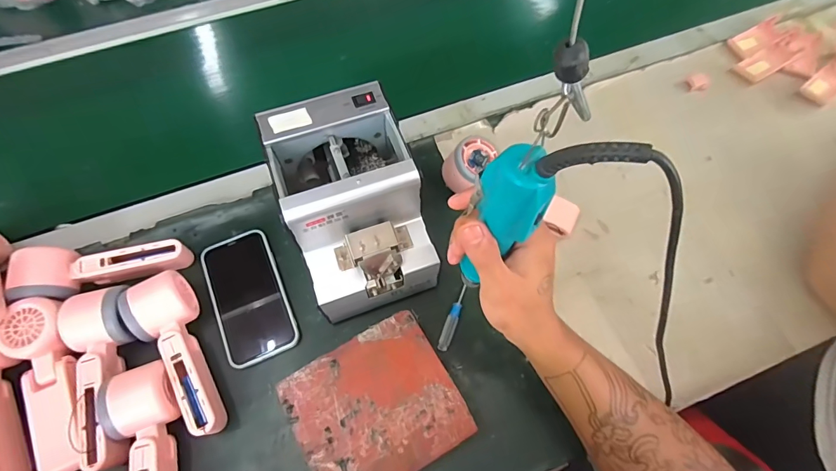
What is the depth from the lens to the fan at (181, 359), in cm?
41.6
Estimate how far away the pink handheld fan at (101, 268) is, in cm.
45.3
